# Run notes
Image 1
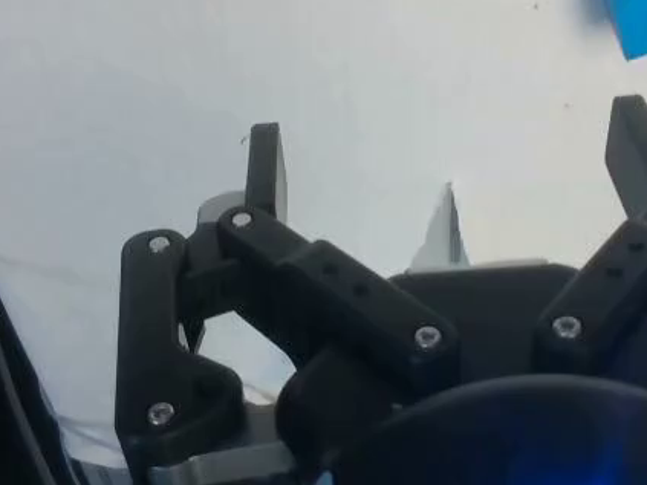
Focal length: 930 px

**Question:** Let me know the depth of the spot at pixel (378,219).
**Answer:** 72.3 cm

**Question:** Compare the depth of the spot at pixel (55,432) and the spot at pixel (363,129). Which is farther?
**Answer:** the spot at pixel (55,432)

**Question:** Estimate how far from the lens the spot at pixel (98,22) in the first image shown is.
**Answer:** 60.3 cm

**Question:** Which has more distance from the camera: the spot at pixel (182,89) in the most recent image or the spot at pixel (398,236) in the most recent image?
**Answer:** the spot at pixel (398,236) in the most recent image

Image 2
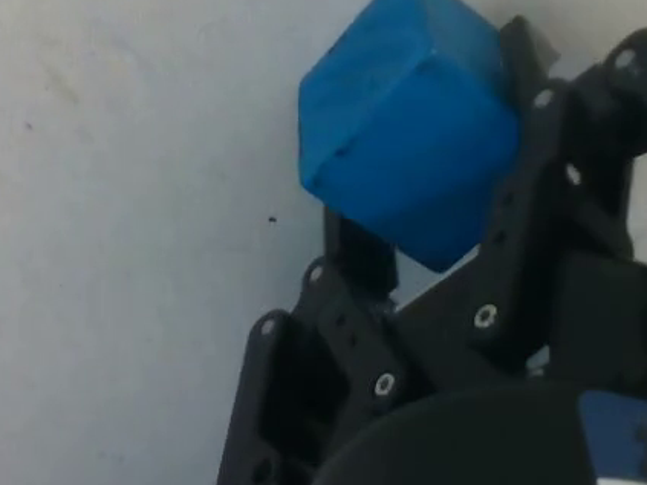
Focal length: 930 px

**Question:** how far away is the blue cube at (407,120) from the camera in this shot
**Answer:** 22.0 cm

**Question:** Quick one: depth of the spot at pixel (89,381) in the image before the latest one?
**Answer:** 87.2 cm

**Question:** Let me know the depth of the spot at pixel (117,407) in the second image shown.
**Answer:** 35.6 cm

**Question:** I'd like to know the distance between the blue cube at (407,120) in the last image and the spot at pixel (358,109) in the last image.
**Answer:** 1.3 cm

